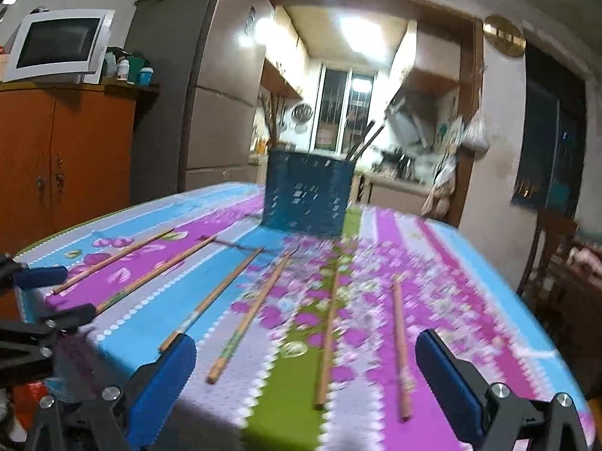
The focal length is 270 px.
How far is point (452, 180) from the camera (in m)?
1.416
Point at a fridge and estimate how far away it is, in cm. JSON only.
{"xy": [191, 141], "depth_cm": 91.5}
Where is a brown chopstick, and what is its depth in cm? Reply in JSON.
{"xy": [97, 268], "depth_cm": 24.6}
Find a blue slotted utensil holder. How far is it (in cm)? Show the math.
Location: (307, 187)
Edges: (265, 187), (348, 199)
Size in pixels = √((348 - 265)² + (199 - 187)²) = 84 px
Real size ≈ 14.2 cm
Depth = focal length · real size / size in pixels = 270 · 14.2 / 84 = 45.6 cm
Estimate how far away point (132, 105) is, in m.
0.771
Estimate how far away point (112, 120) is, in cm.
70.6
